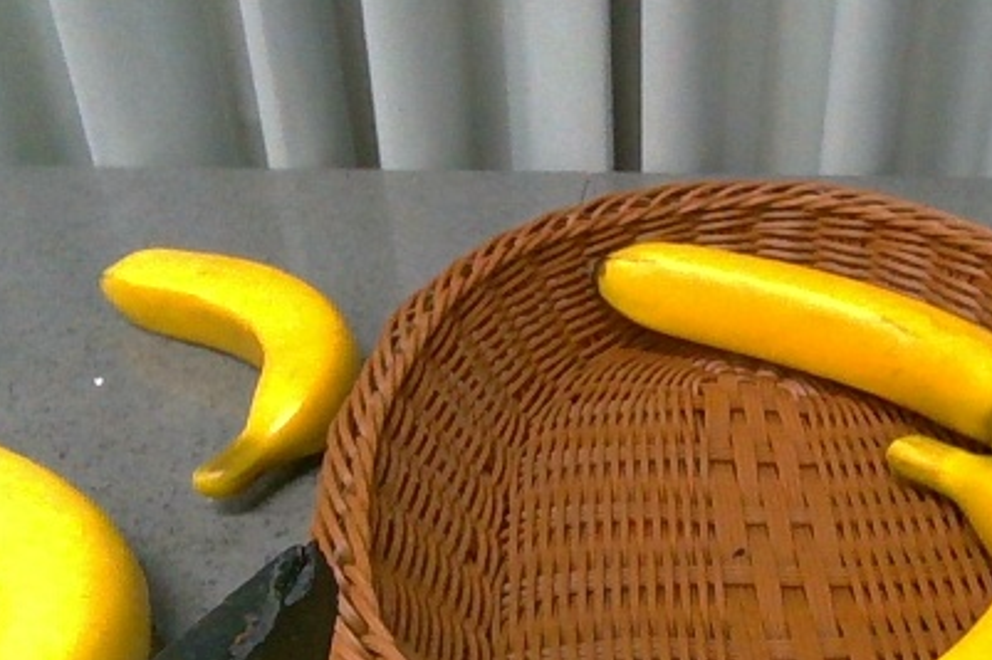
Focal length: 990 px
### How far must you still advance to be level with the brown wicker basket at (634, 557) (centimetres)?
The brown wicker basket at (634, 557) is 16.0 cm ahead.

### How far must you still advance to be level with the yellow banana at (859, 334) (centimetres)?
The yellow banana at (859, 334) is 24.3 cm ahead.

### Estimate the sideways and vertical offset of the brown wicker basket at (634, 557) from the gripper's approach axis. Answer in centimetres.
The sideways and vertical offset from the gripper's axis to the brown wicker basket at (634, 557) is 0.5 cm left and 14.6 cm down.

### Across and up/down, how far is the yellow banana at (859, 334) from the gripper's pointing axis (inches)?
Aligning the claw with the yellow banana at (859, 334) in the gripper's own frame takes 3.1 in right and 4.4 in down.

